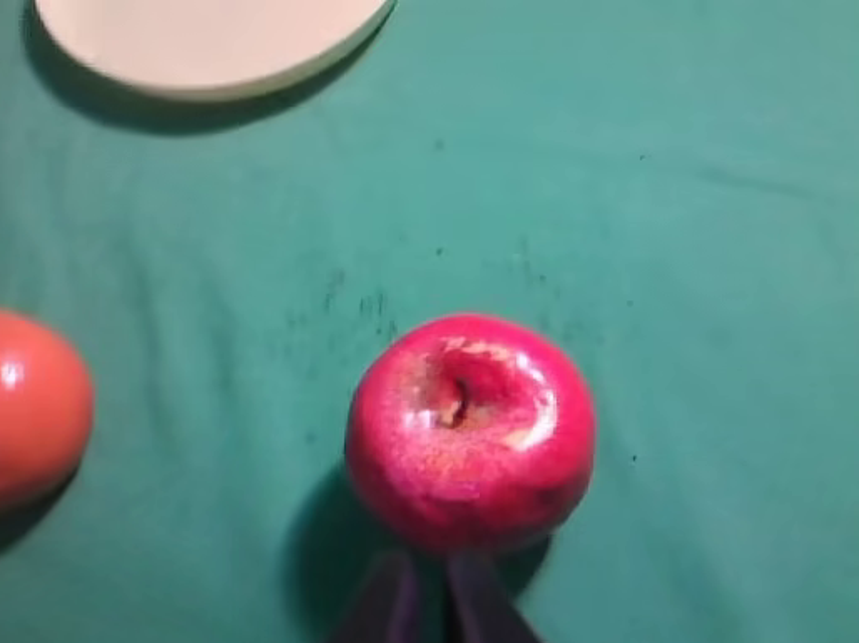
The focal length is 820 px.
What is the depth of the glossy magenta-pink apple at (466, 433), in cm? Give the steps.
Real size ≈ 7.2 cm
Edge pixels: (348, 433), (595, 433)
Size in the image = 595 − 348 = 247 px
Depth = focal length × real size / size in the image = 820 × 7.2 / 247 = 23.9 cm
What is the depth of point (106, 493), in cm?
30.7
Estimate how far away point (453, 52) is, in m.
0.375
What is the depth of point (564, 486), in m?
0.234
